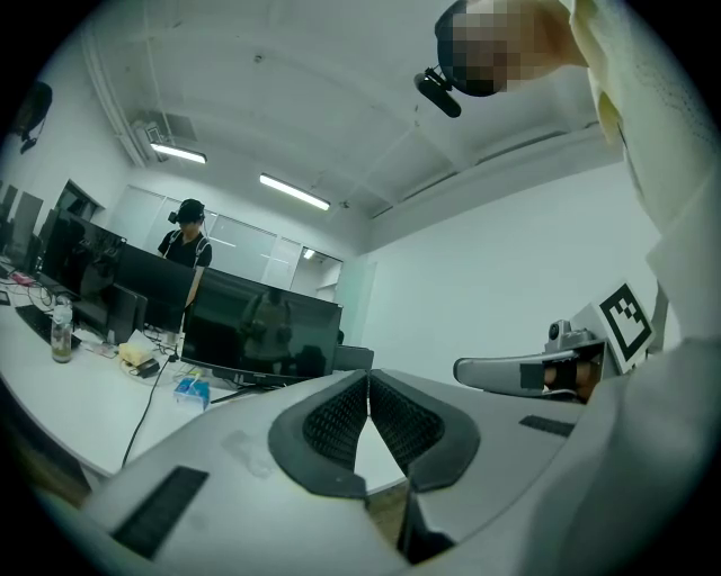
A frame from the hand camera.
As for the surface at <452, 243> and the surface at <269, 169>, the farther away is the surface at <269, 169>.
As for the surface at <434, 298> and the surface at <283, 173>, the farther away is the surface at <283, 173>.
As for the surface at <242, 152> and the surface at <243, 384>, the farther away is the surface at <242, 152>.
